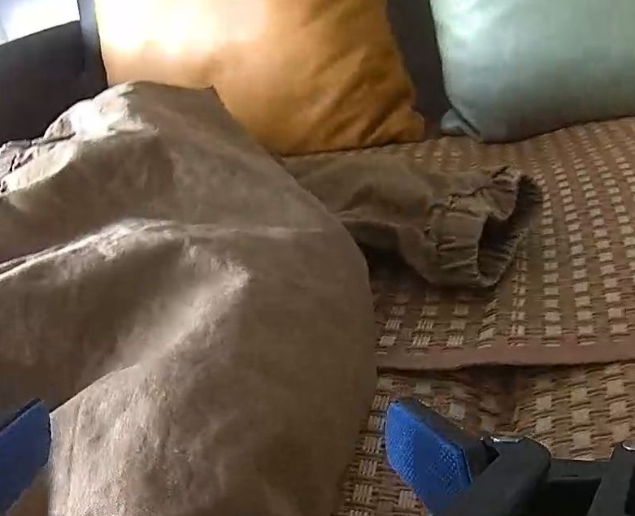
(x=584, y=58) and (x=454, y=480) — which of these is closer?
(x=454, y=480)

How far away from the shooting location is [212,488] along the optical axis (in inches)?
6.25

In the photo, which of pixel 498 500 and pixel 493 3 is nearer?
pixel 498 500

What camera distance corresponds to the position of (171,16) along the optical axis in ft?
2.19

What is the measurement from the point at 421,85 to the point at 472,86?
75 mm

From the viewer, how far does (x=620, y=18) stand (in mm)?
503

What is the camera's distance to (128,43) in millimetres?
717

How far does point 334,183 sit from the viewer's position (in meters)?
0.38

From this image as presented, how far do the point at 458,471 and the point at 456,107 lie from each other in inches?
23.15

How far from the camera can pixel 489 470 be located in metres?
0.09

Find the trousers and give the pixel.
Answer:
(171, 320)

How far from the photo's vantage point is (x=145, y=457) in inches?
6.29

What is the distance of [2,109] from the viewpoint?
0.75m

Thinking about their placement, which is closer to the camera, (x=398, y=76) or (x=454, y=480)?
(x=454, y=480)

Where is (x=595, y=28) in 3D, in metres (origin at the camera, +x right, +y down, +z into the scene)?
(0.277, -0.221, 0.517)

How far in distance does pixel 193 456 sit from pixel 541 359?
0.18 metres

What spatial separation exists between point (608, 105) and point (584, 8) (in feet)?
0.32

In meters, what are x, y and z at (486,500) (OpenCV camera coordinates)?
(0.025, 0.033, 0.078)

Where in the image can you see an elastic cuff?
(458, 221)
